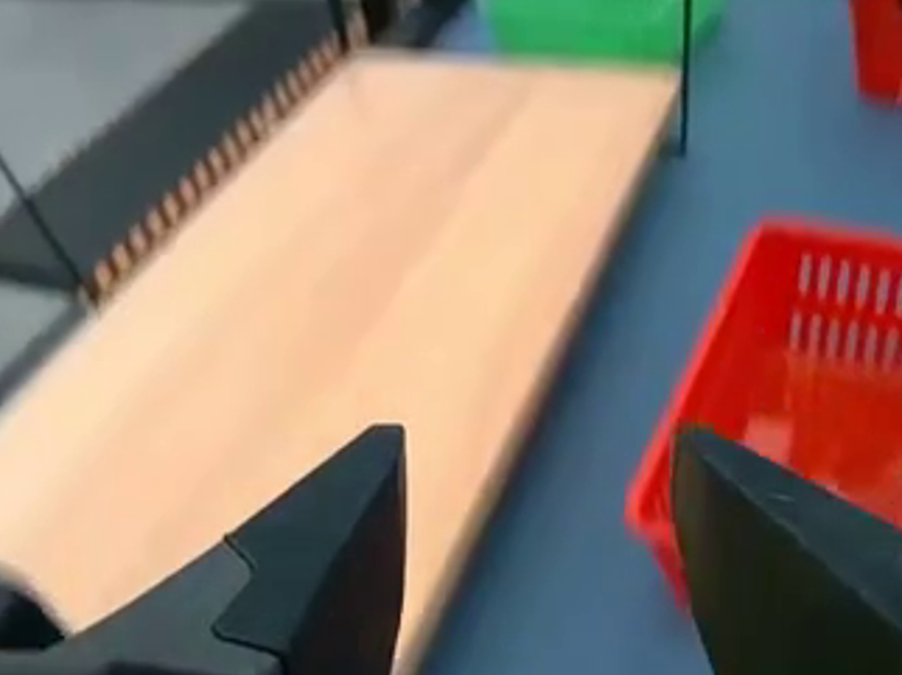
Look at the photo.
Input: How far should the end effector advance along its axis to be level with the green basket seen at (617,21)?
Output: 43.7 cm
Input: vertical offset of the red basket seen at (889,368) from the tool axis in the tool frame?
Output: down by 8.5 cm
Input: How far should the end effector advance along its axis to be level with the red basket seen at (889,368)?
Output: 23.3 cm
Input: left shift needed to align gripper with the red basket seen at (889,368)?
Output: no
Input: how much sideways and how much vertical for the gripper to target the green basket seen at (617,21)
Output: right by 8.1 cm and up by 4.0 cm
